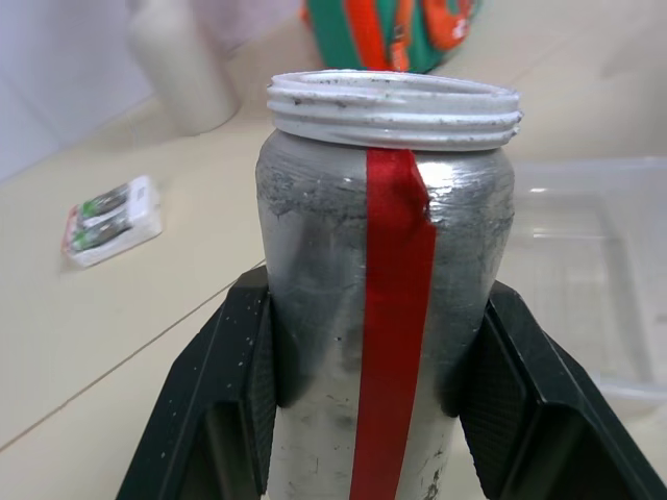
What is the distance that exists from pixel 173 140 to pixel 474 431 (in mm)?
526

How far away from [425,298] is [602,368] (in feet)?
0.511

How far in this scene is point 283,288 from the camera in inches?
2.75

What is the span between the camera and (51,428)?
0.253 metres

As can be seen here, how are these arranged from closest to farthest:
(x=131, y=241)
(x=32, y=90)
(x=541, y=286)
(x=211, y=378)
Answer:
(x=211, y=378)
(x=541, y=286)
(x=131, y=241)
(x=32, y=90)

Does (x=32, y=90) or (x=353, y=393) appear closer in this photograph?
(x=353, y=393)

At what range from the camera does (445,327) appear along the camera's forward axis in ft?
0.215

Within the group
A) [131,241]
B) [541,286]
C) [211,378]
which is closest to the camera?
[211,378]

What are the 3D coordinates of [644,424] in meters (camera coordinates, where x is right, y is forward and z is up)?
(0.119, 0.155, -0.066)

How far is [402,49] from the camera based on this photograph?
389 mm

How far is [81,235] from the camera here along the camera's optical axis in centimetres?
35.1

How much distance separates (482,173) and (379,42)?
1.265 ft

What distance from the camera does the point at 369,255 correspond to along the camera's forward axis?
6.0 centimetres

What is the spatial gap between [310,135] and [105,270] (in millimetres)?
346

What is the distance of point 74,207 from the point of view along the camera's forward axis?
397mm

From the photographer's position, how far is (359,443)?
0.249ft

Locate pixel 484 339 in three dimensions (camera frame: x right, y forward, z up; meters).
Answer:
(0.026, 0.072, -0.015)

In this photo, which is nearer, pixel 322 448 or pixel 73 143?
pixel 322 448

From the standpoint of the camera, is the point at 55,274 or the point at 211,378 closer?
the point at 211,378

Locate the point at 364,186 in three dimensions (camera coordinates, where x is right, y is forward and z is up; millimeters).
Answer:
(4, 57, 9)

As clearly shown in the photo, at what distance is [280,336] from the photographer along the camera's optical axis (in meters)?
0.075

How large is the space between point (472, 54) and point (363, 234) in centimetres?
44.6
